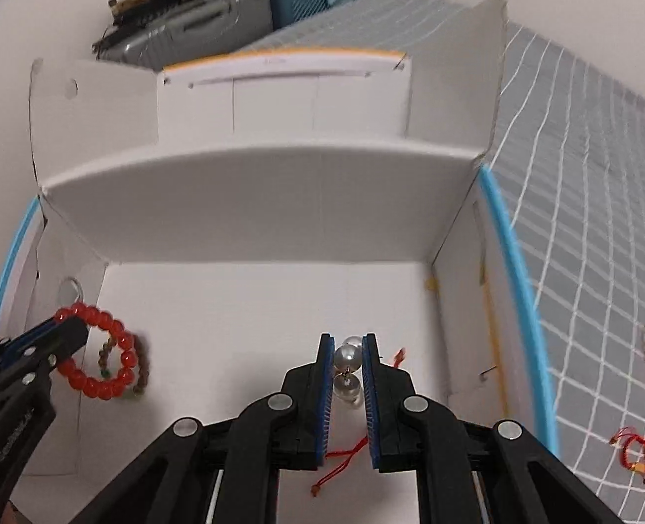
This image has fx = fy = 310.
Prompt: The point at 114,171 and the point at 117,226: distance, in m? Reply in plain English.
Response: Between the point at 114,171 and the point at 117,226, the distance is 0.067 metres.

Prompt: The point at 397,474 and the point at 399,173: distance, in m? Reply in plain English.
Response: Between the point at 397,474 and the point at 399,173, the distance is 0.202 metres.

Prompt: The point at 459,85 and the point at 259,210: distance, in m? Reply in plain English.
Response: Between the point at 459,85 and the point at 259,210, the distance is 0.176 metres.

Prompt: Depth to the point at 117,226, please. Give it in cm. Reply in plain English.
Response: The distance between the lens and the point at 117,226 is 21.6 centimetres.

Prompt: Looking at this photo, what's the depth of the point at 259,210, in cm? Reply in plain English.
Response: The point at 259,210 has a depth from the camera of 20.5 centimetres.

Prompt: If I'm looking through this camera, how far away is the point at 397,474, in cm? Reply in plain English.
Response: The camera sees the point at 397,474 at a depth of 17.1 centimetres.

